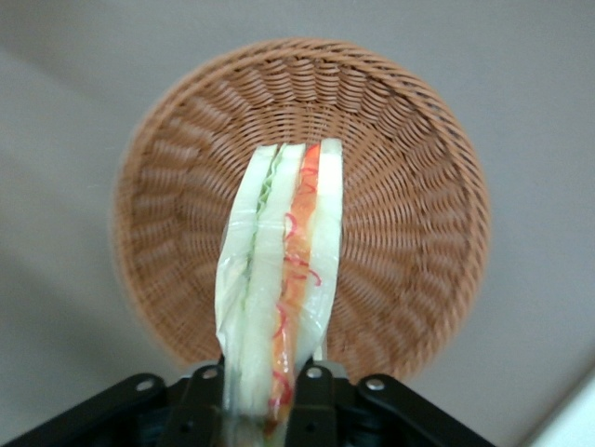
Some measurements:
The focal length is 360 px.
* **camera depth of the empty basket at pixel x=409, y=214:** 12.5 inches.
* **depth at the sandwich at pixel x=279, y=279:** 5.3 inches.
* **d(the sandwich at pixel x=279, y=279, the empty basket at pixel x=409, y=214):** 8.4 inches.
* **point x=213, y=283 or point x=279, y=430 in front:** Point x=279, y=430.
* **camera range to point x=186, y=113:** 10.9 inches.
* **camera depth of point x=539, y=270:** 13.3 inches.
* **point x=386, y=180 depth (from camera):** 12.3 inches.
